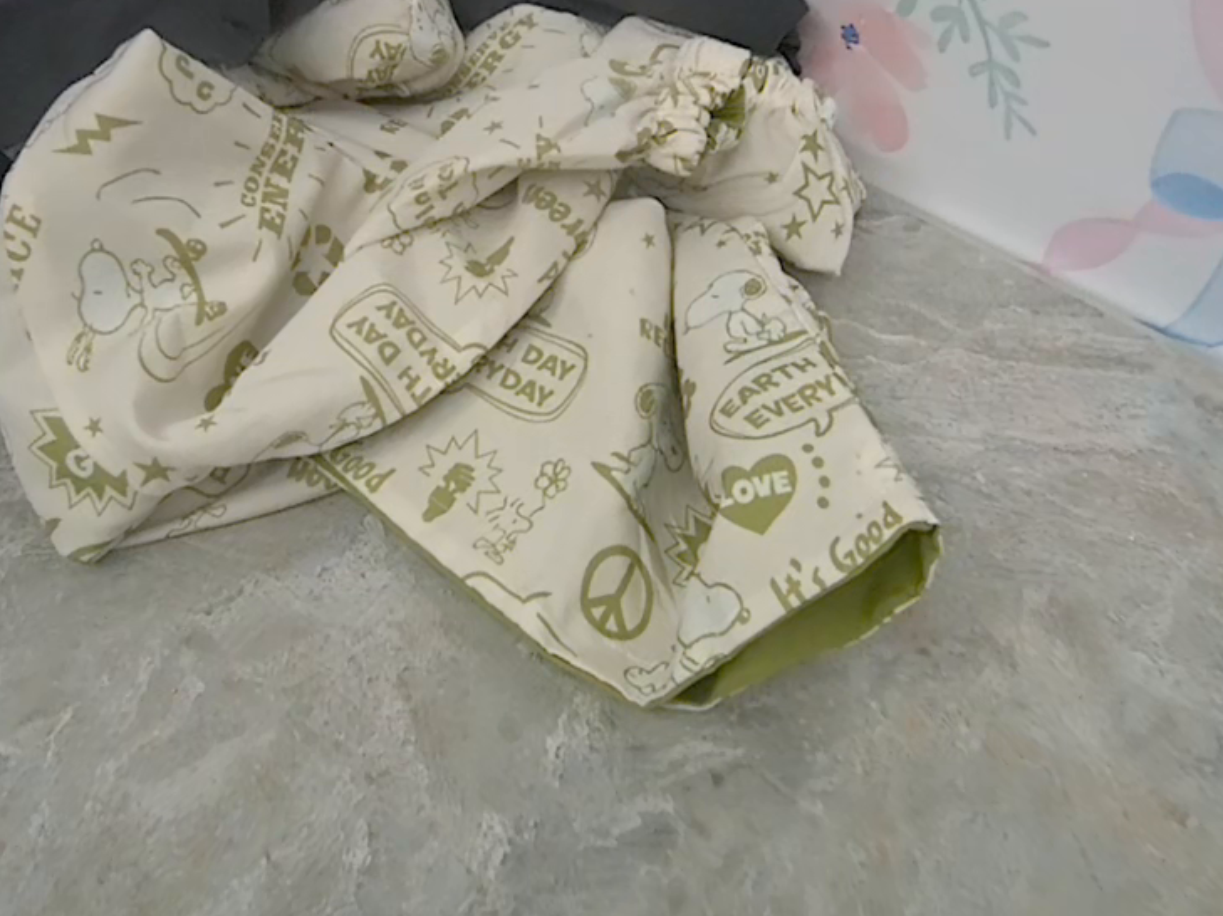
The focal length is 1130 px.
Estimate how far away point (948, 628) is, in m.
0.420
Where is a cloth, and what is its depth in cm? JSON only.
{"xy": [395, 267], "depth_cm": 44.0}
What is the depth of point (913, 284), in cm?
56.3
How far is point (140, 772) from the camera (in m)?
0.361
